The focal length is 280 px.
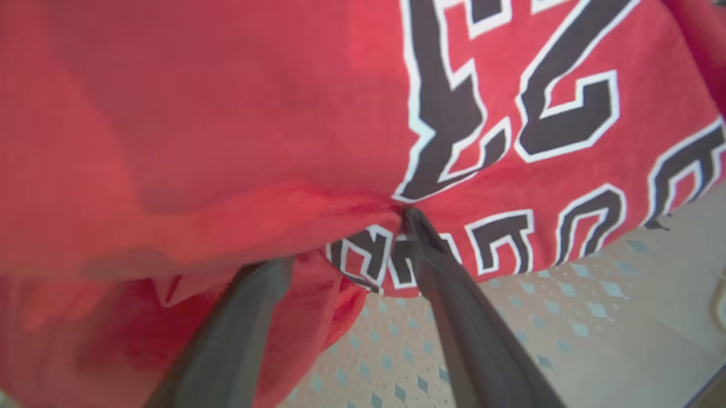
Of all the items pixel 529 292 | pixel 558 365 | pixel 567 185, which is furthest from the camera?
pixel 529 292

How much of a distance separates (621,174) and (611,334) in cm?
8.3

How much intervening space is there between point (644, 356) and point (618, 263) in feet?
0.14

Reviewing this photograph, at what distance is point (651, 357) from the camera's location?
0.11 m

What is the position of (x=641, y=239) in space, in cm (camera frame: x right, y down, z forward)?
(12.8, 2.0, 12.2)

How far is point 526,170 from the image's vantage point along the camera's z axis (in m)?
0.10

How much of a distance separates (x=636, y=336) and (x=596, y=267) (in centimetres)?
3.4

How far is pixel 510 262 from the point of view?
0.11 m

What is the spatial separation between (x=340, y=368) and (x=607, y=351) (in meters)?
0.13

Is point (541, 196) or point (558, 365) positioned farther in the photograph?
point (558, 365)

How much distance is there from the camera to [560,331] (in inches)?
5.42

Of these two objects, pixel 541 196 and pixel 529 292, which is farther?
pixel 529 292

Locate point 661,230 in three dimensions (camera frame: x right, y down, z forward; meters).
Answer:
(0.130, 0.016, 0.115)

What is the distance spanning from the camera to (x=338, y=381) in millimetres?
130

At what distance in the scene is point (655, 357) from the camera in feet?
0.37

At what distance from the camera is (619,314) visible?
0.13 m

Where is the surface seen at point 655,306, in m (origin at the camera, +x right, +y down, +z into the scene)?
(0.130, 0.050, 0.116)

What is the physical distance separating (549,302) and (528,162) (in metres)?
0.10

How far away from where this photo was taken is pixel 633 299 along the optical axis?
0.404 ft

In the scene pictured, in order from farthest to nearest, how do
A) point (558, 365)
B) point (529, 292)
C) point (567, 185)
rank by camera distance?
point (529, 292)
point (558, 365)
point (567, 185)

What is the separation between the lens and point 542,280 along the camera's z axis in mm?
155

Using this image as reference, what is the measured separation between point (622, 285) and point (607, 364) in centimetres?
3.7

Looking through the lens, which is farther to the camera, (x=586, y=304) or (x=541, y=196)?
(x=586, y=304)
